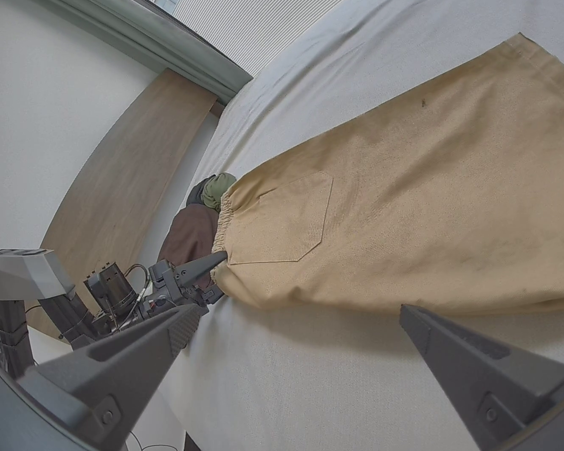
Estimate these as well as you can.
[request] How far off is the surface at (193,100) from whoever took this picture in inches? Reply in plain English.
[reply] The surface at (193,100) is at a depth of 45.9 inches.
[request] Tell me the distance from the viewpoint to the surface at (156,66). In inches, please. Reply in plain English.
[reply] The distance between the camera and the surface at (156,66) comes out to 41.8 inches.
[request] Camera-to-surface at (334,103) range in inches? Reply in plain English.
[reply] The surface at (334,103) is at a depth of 13.2 inches.
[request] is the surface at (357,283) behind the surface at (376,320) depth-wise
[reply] nope
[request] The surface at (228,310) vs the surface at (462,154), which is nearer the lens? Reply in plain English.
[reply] Looking at the surface at (228,310) and the surface at (462,154), what sits nearer the lens is the surface at (462,154).
